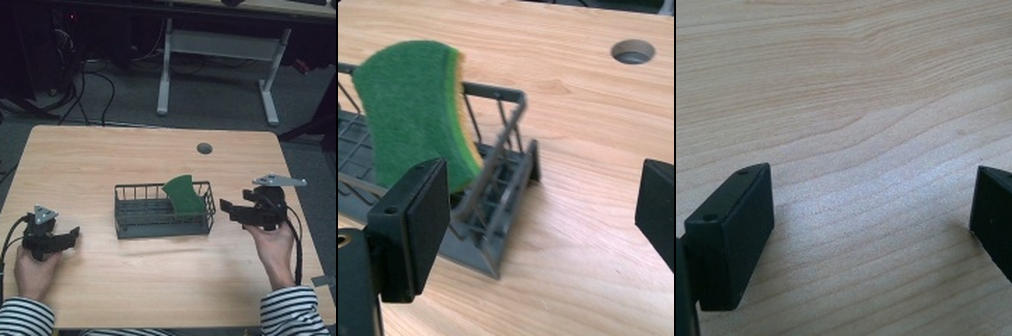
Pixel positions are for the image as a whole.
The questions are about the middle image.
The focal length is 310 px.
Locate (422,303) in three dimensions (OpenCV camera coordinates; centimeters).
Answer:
(-6.2, 10.1, 22.8)

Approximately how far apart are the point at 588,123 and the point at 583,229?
113mm

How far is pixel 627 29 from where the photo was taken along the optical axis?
14.84 inches

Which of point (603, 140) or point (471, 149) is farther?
point (603, 140)

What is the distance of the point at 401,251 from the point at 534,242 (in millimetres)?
180

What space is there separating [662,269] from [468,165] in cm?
15.4

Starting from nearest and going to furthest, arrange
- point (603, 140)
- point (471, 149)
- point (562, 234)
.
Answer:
point (471, 149), point (562, 234), point (603, 140)

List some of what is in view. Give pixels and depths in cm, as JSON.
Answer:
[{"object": "sponge", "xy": [412, 105], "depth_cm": 19.1}]

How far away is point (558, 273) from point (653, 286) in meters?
0.066

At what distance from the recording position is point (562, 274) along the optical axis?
22.1cm

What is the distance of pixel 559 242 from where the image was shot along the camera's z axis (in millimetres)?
234

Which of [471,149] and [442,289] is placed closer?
[471,149]

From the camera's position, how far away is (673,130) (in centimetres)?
27.6

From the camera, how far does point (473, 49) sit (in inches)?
16.26

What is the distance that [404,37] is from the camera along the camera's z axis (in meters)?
0.466

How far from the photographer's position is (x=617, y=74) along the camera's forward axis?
0.333 m

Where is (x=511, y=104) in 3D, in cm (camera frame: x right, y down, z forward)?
(0.6, -7.0, 33.6)

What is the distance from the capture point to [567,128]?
0.301m
